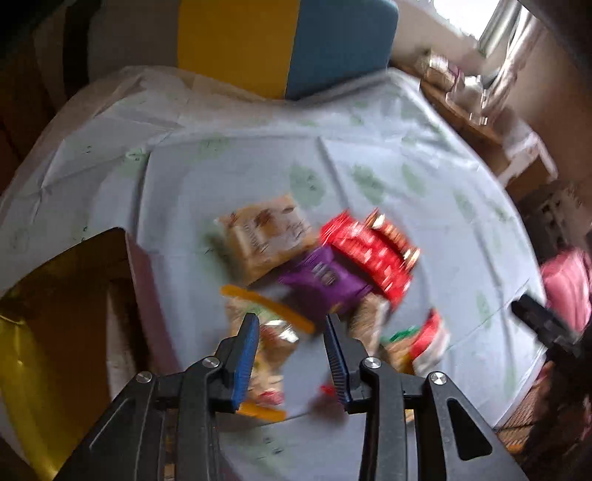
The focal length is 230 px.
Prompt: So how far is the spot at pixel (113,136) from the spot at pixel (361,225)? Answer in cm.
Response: about 44.8 cm

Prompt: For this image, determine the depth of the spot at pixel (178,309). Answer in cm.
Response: about 18.5 cm

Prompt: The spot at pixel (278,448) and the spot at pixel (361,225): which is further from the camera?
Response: the spot at pixel (361,225)

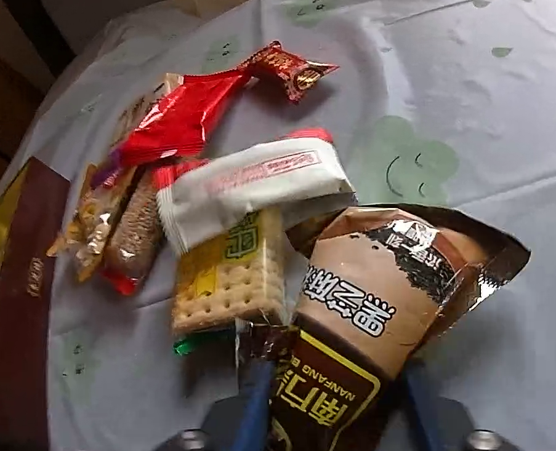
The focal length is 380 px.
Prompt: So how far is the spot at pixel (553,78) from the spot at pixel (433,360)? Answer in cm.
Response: about 16.2 cm

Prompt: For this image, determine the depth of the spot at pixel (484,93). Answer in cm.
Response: about 16.9 cm

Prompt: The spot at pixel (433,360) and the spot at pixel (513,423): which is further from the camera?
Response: the spot at pixel (433,360)

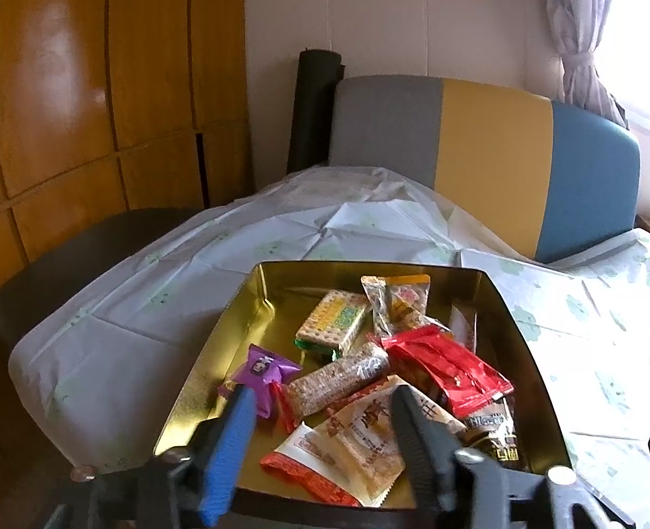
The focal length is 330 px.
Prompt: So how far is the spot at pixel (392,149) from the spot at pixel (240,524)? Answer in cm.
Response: about 108.5 cm

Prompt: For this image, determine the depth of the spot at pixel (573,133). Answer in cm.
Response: about 79.0 cm

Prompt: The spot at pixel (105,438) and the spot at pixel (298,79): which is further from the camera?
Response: the spot at pixel (298,79)

